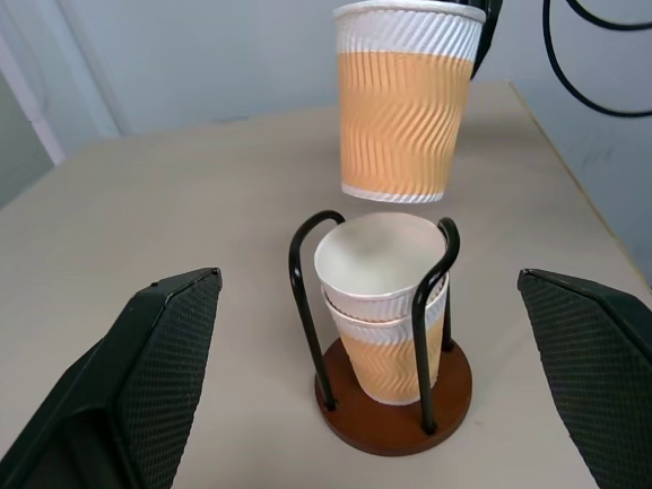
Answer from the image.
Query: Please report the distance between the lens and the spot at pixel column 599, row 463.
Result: 2.9in
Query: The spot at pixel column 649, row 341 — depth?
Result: 2.6in
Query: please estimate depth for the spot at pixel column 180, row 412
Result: 3.0in
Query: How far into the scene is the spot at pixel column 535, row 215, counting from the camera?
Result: 15.9in
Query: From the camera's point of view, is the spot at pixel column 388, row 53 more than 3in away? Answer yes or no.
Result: yes
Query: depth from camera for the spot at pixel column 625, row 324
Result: 2.7in
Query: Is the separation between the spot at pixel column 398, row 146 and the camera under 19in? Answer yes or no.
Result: yes
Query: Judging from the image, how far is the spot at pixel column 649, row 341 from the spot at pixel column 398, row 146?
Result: 6.1in
